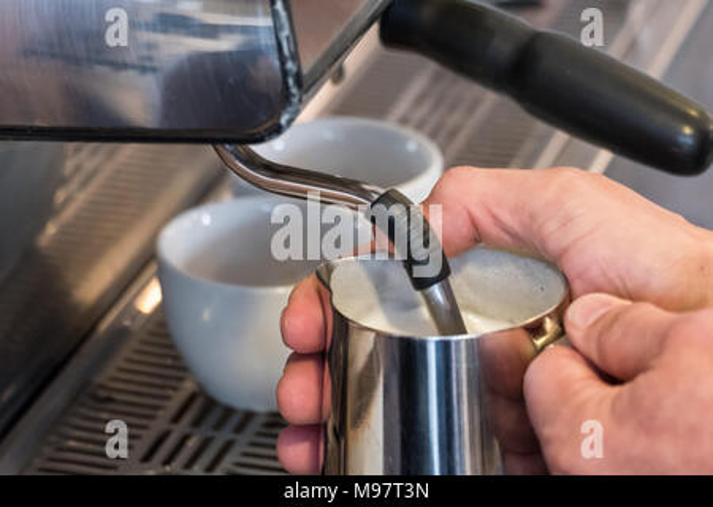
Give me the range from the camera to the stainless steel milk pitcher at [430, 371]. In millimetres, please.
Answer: 520 mm
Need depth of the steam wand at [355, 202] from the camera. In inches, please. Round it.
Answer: 22 in
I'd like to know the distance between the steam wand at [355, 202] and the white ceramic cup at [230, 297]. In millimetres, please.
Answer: 131 mm
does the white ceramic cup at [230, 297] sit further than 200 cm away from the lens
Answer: no
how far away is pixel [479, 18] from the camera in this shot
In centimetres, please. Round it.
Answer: 61 cm
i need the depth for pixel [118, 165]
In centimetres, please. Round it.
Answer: 81 cm
